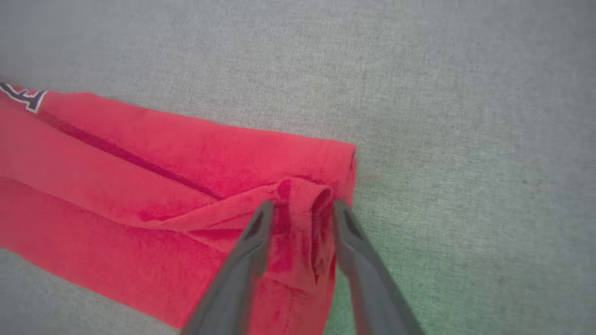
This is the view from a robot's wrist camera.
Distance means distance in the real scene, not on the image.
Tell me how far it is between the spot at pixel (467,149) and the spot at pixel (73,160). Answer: 24.8 centimetres
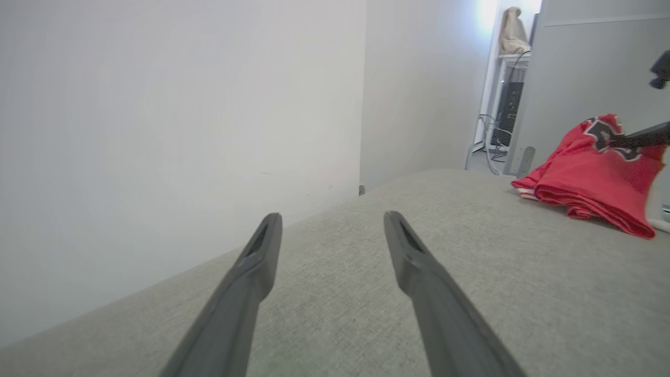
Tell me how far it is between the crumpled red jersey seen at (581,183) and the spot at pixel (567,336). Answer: 24.2 centimetres
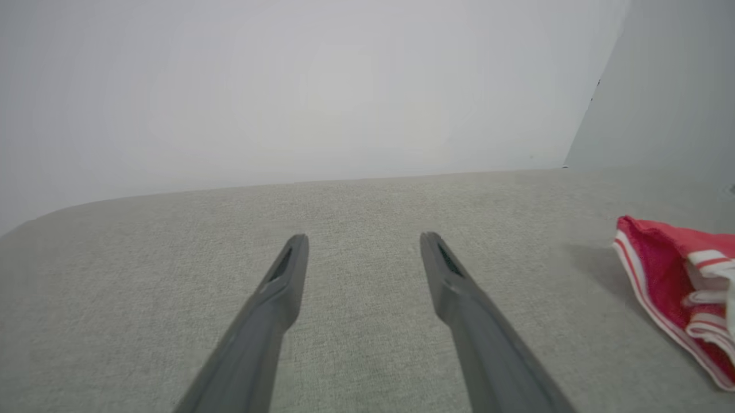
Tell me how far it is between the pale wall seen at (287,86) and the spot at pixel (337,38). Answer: 11.7 centimetres
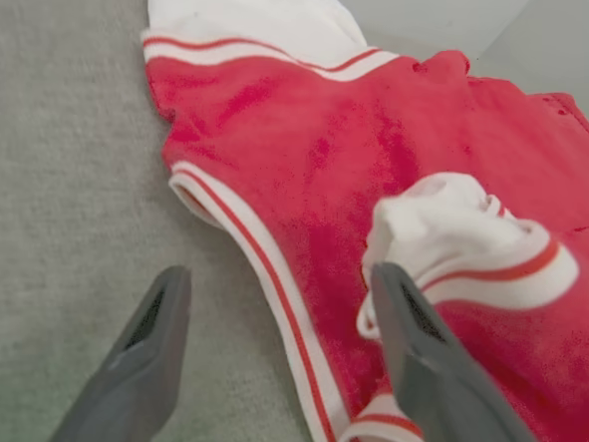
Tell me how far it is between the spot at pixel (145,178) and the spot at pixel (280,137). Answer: 5.6 centimetres
